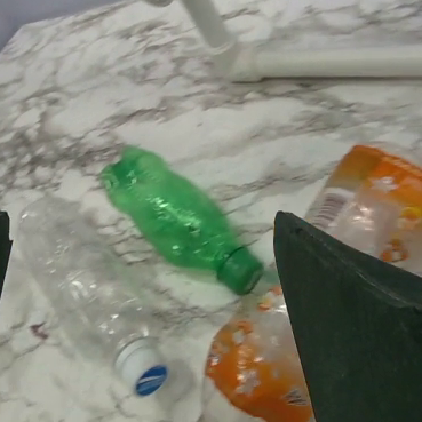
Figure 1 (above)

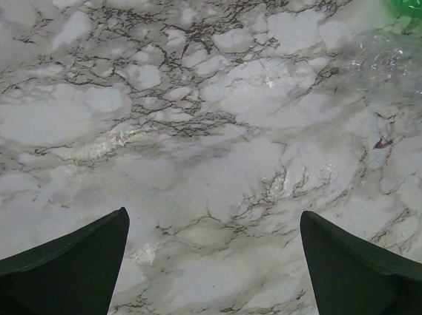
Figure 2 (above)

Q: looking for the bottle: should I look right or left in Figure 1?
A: left
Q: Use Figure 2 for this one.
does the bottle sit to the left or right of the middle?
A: right
